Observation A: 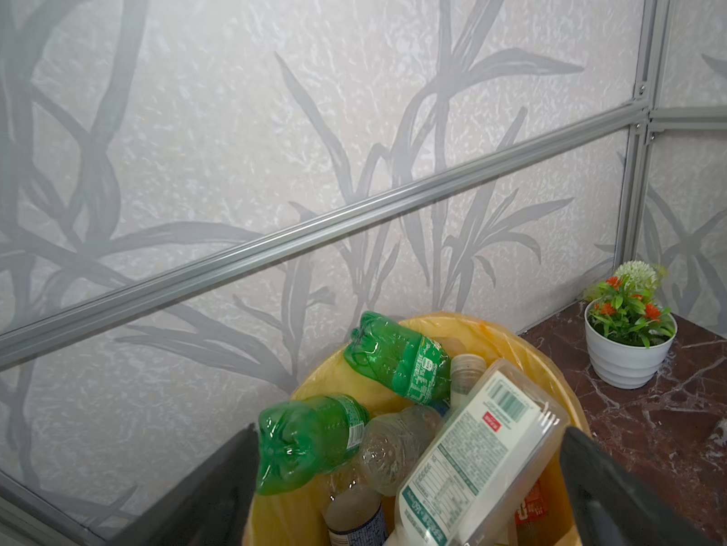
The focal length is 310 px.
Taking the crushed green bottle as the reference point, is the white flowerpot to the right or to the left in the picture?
right

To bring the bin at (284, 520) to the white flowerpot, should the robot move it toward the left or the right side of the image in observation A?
right

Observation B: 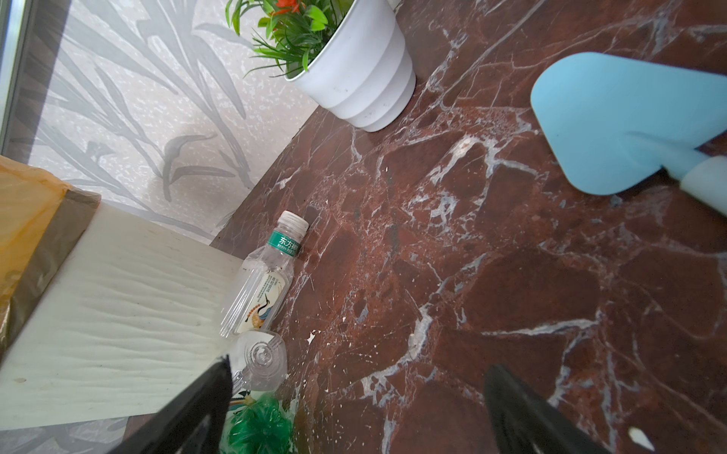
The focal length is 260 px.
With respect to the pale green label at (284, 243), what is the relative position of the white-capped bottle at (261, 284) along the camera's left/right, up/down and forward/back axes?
2.1 centimetres left, 4.5 centimetres down, 2.4 centimetres back

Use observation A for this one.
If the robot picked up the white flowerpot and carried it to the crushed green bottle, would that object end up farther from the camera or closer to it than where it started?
closer

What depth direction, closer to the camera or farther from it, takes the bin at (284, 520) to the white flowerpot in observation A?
farther

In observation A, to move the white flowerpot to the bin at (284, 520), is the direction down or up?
down

